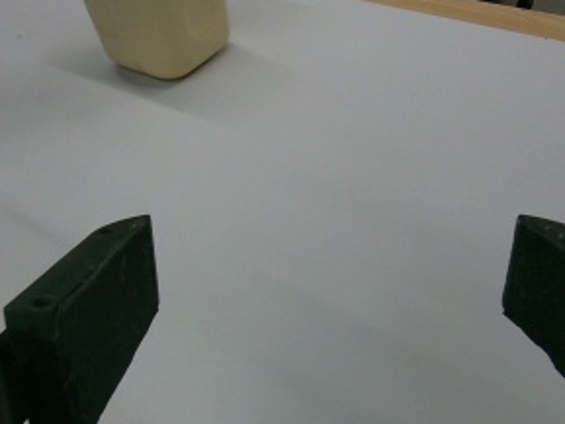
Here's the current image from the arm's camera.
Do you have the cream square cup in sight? yes
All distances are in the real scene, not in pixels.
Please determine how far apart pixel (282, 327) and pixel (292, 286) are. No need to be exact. It's about 2cm.
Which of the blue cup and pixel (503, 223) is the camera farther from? I can't find the blue cup in this picture.
